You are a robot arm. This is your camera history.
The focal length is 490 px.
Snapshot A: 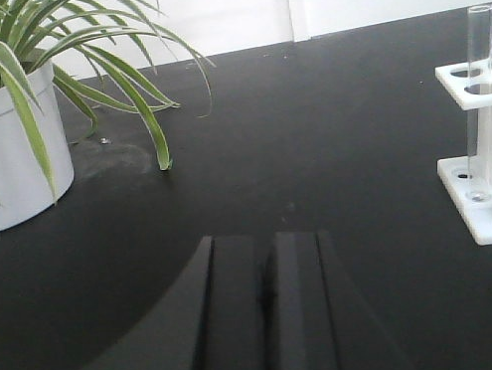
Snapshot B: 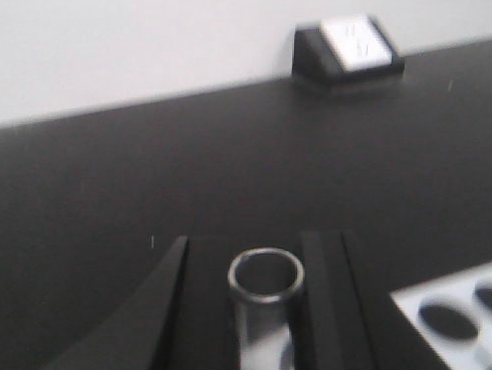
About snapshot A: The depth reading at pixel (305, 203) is 0.413 metres.
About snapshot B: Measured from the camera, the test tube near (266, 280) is 0.103 metres away.
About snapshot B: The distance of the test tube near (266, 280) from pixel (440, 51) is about 0.872 metres.
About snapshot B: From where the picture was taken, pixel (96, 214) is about 0.423 metres away.
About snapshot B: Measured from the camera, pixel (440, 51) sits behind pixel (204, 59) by 0.204 metres.
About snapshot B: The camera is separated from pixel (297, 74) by 0.721 metres.
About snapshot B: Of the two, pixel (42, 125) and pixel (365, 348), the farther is pixel (42, 125).
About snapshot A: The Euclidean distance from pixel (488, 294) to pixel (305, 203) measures 0.158 metres.
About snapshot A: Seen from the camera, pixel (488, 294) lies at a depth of 0.299 metres.
